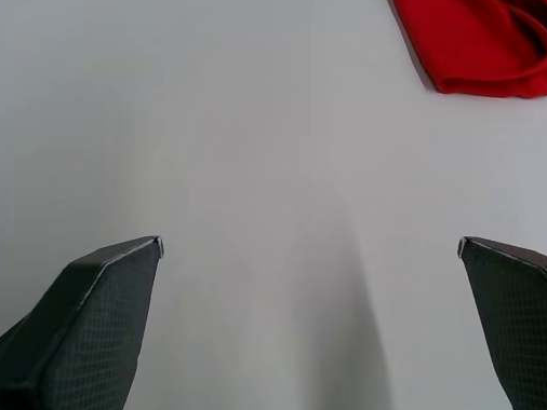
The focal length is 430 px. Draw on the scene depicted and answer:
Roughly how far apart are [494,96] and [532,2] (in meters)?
0.08

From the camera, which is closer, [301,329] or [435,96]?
[301,329]

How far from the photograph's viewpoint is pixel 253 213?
0.451ft

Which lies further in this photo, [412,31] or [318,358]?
[412,31]

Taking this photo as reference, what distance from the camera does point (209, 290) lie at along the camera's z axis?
0.393 feet

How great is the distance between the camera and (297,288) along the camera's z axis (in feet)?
0.42

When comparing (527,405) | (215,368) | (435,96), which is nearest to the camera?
(527,405)

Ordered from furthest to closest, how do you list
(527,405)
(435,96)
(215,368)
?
(435,96) > (215,368) > (527,405)

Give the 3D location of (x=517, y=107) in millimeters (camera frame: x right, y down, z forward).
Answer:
(125, -50, 211)

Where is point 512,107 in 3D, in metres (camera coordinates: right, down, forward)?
(0.122, -0.050, 0.210)

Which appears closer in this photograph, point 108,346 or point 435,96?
point 108,346

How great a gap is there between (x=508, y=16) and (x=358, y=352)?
220mm

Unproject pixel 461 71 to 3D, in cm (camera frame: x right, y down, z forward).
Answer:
(9.3, -6.6, 20.5)

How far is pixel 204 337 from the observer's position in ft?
0.37

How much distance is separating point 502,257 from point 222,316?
73mm

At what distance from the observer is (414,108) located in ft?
0.63

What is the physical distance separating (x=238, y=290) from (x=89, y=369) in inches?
2.39

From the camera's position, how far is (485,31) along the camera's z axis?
0.23m

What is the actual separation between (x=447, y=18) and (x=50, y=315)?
0.24 meters

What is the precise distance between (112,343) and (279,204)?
0.256 feet

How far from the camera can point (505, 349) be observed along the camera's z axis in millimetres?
77

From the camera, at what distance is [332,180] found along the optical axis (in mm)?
151

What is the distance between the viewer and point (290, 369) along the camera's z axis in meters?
0.12
